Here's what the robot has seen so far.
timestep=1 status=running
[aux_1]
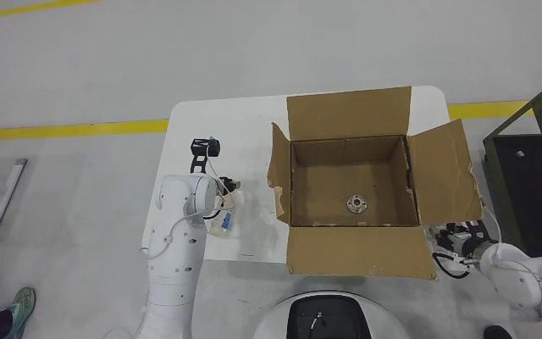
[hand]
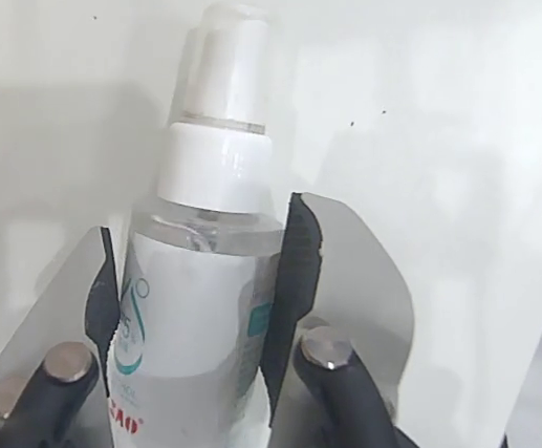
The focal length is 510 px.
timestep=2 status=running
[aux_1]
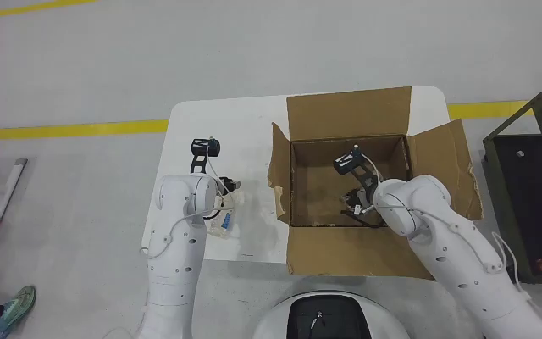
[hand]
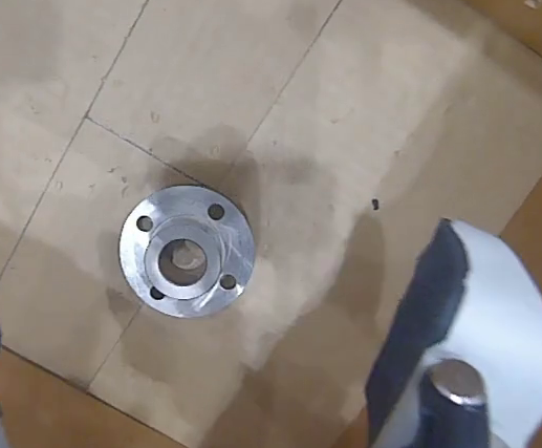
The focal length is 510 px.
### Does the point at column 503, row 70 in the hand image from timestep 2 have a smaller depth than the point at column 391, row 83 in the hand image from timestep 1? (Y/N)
N.

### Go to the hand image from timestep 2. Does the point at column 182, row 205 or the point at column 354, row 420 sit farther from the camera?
The point at column 354, row 420.

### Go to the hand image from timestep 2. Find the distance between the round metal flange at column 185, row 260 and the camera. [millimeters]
206 millimetres.

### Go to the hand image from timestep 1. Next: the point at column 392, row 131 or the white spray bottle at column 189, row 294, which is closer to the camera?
The white spray bottle at column 189, row 294.

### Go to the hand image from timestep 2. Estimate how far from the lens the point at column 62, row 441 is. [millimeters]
185 millimetres.

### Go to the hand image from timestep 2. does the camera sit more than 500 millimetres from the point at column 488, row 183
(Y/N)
N.

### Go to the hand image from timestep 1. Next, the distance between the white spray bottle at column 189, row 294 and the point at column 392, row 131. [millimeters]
71 millimetres.

